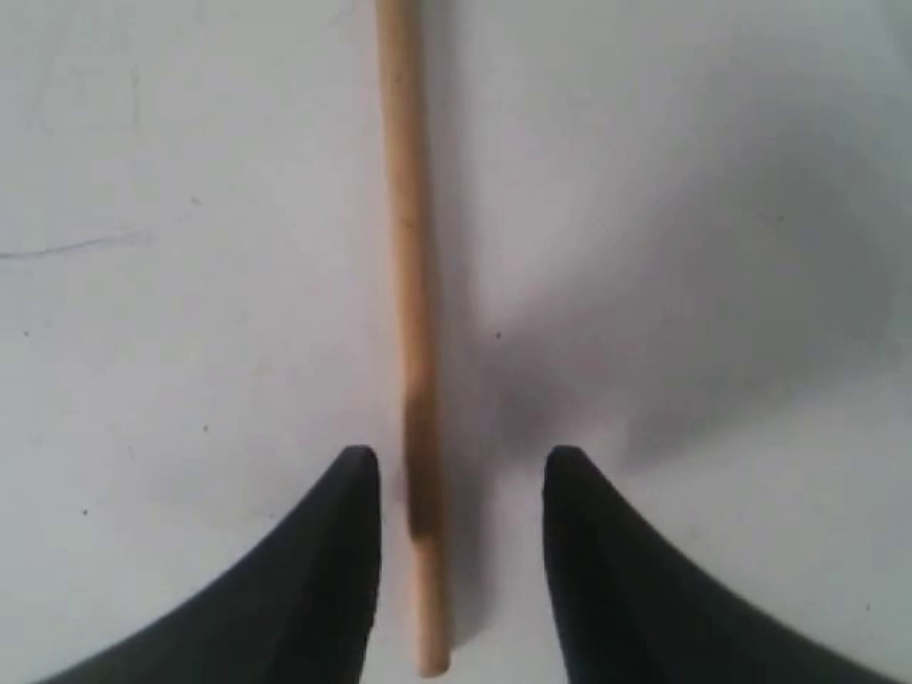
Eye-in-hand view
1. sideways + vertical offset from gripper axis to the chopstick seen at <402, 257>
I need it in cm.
left: 1, then up: 4
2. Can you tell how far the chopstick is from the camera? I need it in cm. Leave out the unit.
13
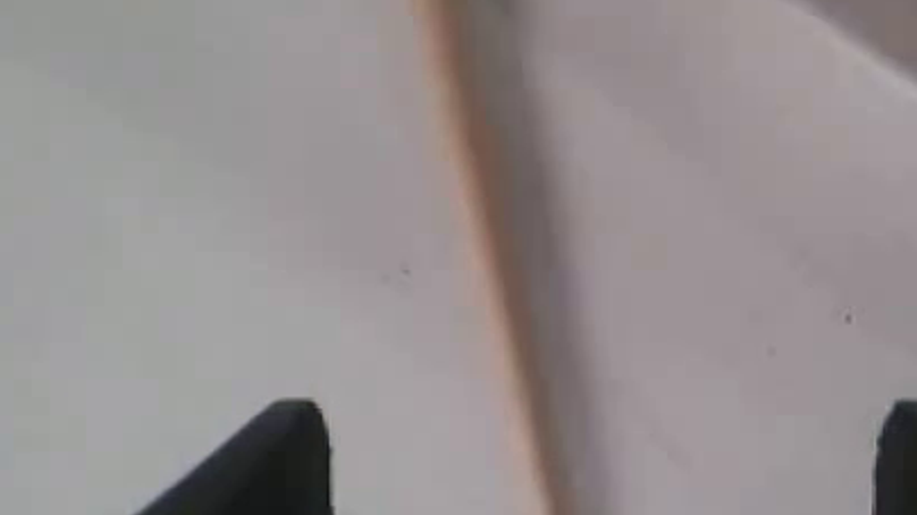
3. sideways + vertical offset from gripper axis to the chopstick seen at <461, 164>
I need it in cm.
left: 2, then up: 2
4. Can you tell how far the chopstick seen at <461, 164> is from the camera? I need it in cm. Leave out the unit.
16
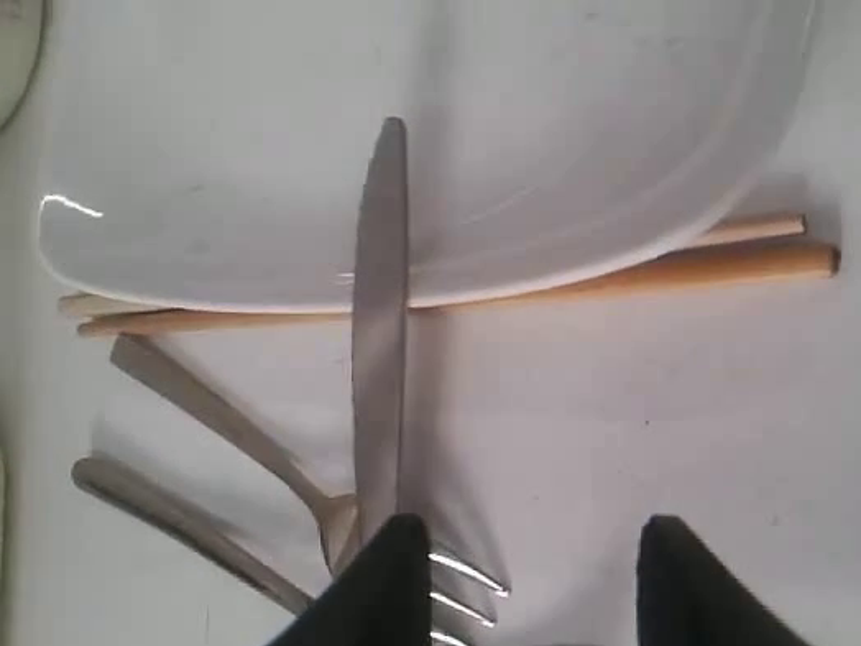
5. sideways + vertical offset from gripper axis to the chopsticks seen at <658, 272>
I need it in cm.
right: 3, then up: 3
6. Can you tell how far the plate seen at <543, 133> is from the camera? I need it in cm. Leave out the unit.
20
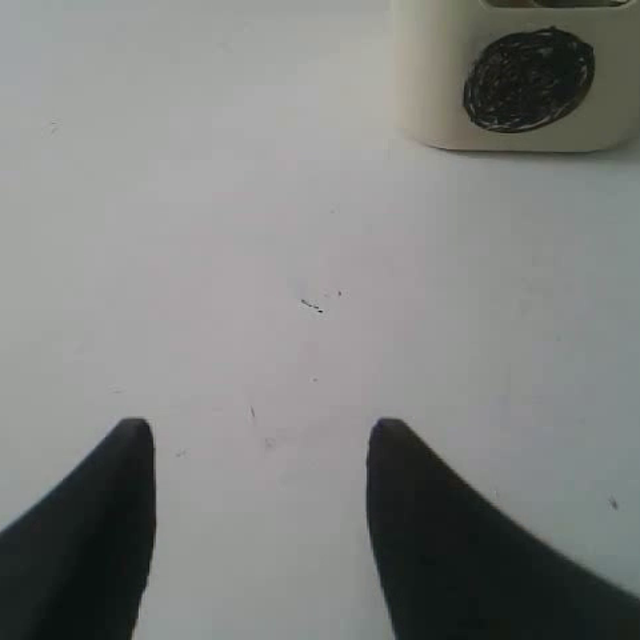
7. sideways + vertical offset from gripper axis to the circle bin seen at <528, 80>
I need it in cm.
right: 15, then up: 5
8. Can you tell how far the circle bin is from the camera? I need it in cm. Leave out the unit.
37
